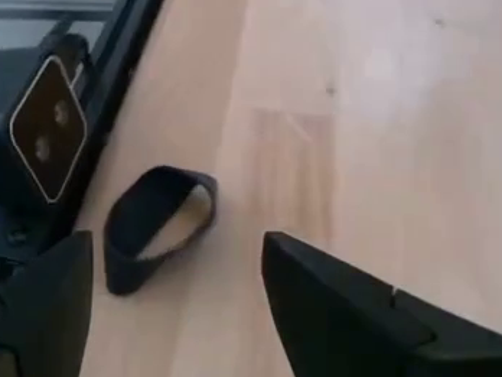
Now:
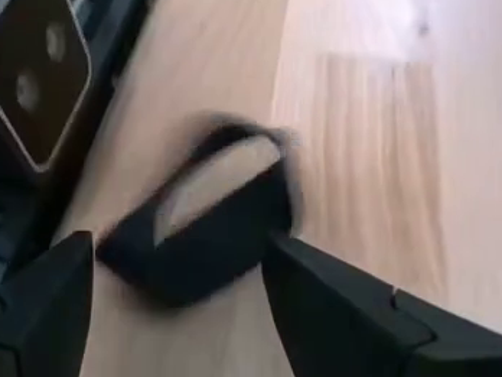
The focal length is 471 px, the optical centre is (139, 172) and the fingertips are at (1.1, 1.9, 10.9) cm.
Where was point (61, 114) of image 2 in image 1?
[65, 163]
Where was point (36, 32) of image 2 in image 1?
[48, 109]
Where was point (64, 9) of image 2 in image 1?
[66, 92]
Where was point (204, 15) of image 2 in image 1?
[173, 82]
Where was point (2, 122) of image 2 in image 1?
[28, 171]
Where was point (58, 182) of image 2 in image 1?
[62, 210]
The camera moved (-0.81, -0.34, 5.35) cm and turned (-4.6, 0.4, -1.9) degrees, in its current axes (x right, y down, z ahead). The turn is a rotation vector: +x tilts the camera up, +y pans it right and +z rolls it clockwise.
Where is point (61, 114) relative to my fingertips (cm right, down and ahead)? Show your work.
Same point in image 1: (65, 163)
Lens distortion: small
Corrected for the turn = (65, 163) rotated by (4.6, -0.4, 1.9) degrees = (62, 122)
Parallax in y = 122 - 114 = 8 px, too small to triangulate
Estimated depth ≈ 12.8 cm
Right of the camera = (x - centre x) · depth / focal length = (61 - 139) · 12.8 / 471 = -2.1 cm
Down from the camera = (y - centre y) · depth / focal length = (114 - 172) · 12.8 / 471 = -1.6 cm
From the fingertips = (right, down, depth) - fingertips = (-2.1, -1.6, 12.8) - (1.1, 1.9, 10.9) = (-3.2, -3.5, 1.9) cm
Would closing now pinch that exact spot? no
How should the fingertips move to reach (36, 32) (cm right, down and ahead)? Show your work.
Same point in image 1: (48, 109)
Lens distortion: small
Corrected for the turn = (48, 109) rotated by (4.6, -0.4, 1.9) degrees = (46, 67)
Parallax in y = 67 - 32 = 35 px
Pixels from centre = 67 - 172 = -105 px
Depth = (focal length · move down - pixels from centre · move ahead) / parallax = (471 · (-0.34) - (-105) · 5.35) / 35 = (-160.14 - (-561.75)) / 35 = 401.61 / 35 = 11.5 cm
Right of the camera = (x - centre x) · depth / focal length = (36 - 139) · 11.5 / 471 = -2.5 cm
Down from the camera = (y - centre y) · depth / focal length = (32 - 172) · 11.5 / 471 = -3.4 cm
From the fingertips = (right, down, depth) - fingertips = (-2.5, -3.4, 11.5) - (1.1, 1.9, 10.9) = (-3.6, -5.3, 0.6) cm
Would closing now pinch that exact spot? no
